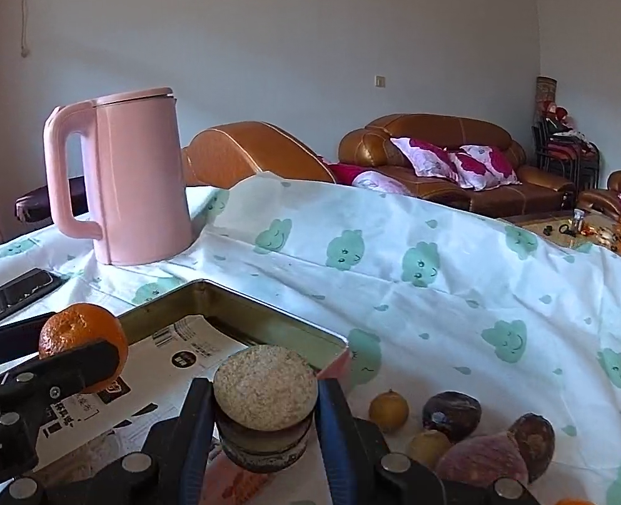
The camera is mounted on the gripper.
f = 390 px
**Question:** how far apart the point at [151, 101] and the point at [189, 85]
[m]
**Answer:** roughly 2.088 m

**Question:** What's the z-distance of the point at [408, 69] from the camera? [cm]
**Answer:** roughly 289.0 cm

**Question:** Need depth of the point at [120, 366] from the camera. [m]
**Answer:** roughly 0.156 m

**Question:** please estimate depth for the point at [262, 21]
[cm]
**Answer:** roughly 226.5 cm

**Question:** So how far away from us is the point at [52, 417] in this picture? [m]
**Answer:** roughly 0.199 m

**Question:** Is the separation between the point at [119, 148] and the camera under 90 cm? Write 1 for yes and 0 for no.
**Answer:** 1

